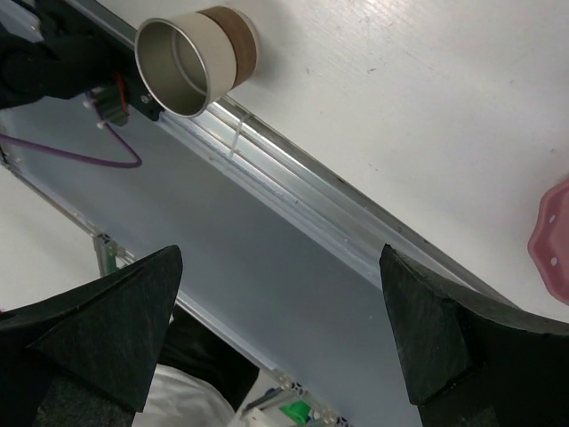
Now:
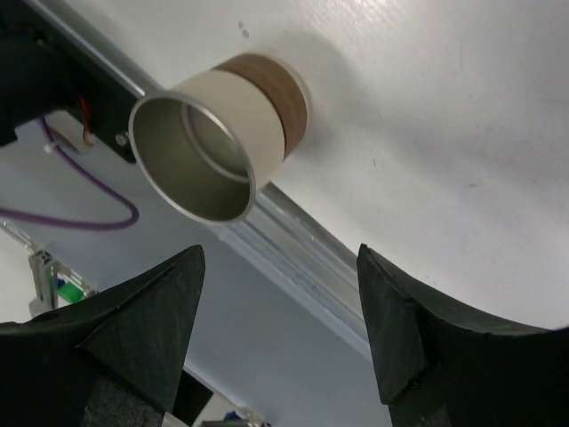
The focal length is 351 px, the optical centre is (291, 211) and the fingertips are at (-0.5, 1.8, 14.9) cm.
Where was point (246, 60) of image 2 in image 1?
[218, 13]
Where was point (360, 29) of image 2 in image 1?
out of view
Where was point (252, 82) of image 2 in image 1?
[217, 23]
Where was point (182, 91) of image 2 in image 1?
[169, 20]
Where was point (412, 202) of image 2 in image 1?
[342, 98]
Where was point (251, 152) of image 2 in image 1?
[207, 57]
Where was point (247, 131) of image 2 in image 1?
[204, 42]
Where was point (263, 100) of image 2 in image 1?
[221, 29]
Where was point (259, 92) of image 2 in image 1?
[220, 28]
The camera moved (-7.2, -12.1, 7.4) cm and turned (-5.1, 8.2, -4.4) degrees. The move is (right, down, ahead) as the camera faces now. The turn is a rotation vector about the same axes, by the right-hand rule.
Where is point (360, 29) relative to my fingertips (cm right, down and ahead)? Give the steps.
In image 1: out of view, so can't triangulate
Depth by eye: about 18.1 cm
Right of the camera = (x - centre x) * depth / focal length = (360 - 291) * 18.1 / 351 = 3.6 cm
Down from the camera = (y - centre y) * depth / focal length = (29 - 211) * 18.1 / 351 = -9.4 cm
From the fingertips = (right, down, depth) - fingertips = (3.6, -9.4, 18.1) - (-0.5, 1.8, 14.9) = (4.1, -11.2, 3.2) cm
Would the fingertips close on that exact spot? no
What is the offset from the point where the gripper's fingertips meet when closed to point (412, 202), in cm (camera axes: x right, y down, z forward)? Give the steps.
In image 1: (342, 98)
Lens distortion: small
Corrected for the turn = (342, 98) rotated by (5.1, -8.2, 4.4) degrees = (302, 67)
Disparity in y = 67 - 202 = -135 px
Pixels from centre = 67 - 211 = -144 px
Depth = (focal length * move down - pixels from centre * move ahead) / disparity = (351 * (-12.1) - (-144) * 7.4) / (-135) = (-4247.1 - (-1065.6)) / (-135) = -3181.5 / (-135) = 23.6 cm
Right of the camera = (x - centre x) * depth / focal length = (412 - 291) * 23.6 / 351 = 8.1 cm
Down from the camera = (y - centre y) * depth / focal length = (202 - 211) * 23.6 / 351 = -0.6 cm
From the fingertips = (right, down, depth) - fingertips = (8.1, -0.6, 23.6) - (-0.5, 1.8, 14.9) = (8.6, -2.4, 8.7) cm
Would the fingertips close on that exact spot? no
